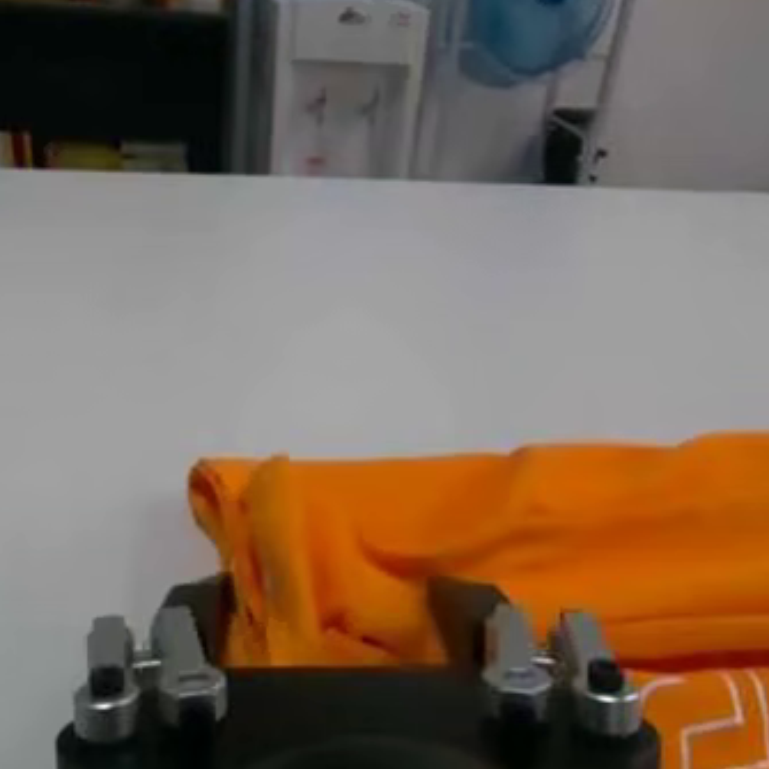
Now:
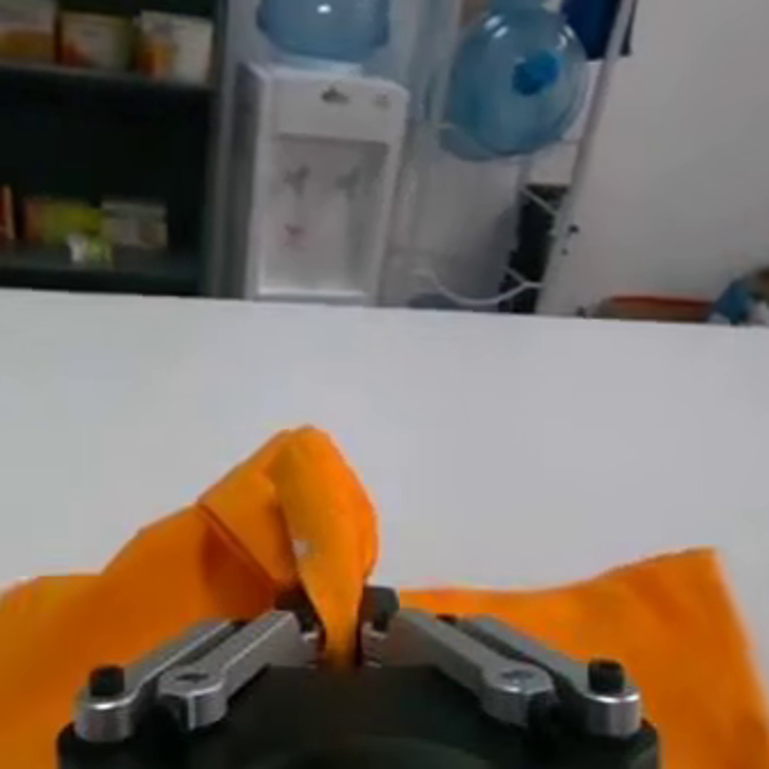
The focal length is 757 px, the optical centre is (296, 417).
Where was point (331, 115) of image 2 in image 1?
[350, 37]
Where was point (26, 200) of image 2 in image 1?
[46, 147]
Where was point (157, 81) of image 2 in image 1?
[171, 11]
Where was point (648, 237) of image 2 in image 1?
[679, 162]
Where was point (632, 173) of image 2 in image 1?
[661, 95]
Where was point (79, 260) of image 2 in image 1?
hidden
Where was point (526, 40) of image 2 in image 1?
out of view
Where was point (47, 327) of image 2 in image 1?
[72, 197]
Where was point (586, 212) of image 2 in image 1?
[615, 136]
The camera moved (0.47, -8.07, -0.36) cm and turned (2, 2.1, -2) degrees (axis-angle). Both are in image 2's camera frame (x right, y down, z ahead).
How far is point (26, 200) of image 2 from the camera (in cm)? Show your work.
In image 1: (46, 147)
Lens distortion: small
Without the rotation = (46, 147) rotated by (-2, -2.1, 2) degrees = (27, 164)
Shift in y = 164 − 200 = -36 px
Pixels from centre = 164 − 417 = -253 px
Depth = (focal length × move down − pixels from centre × move ahead) ÷ shift = (757 × (-8.07) − (-253) × (-0.36)) ÷ (-36) = (-6108.99 − 91.08) ÷ (-36) = -6200.07 ÷ (-36) = 172.2 cm
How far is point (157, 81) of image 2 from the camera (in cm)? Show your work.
In image 1: (171, 11)
Lens distortion: small
Without the rotation = (171, 11) rotated by (-2, -2.1, 2) degrees = (159, 37)
Shift in y = 37 − 81 = -44 px
Pixels from centre = 37 − 417 = -380 px
Depth = (focal length × move down − pixels from centre × move ahead) ÷ shift = (757 × (-8.07) − (-380) × (-0.36)) ÷ (-44) = (-6108.99 − 136.8) ÷ (-44) = -6245.79 ÷ (-44) = 141.9 cm
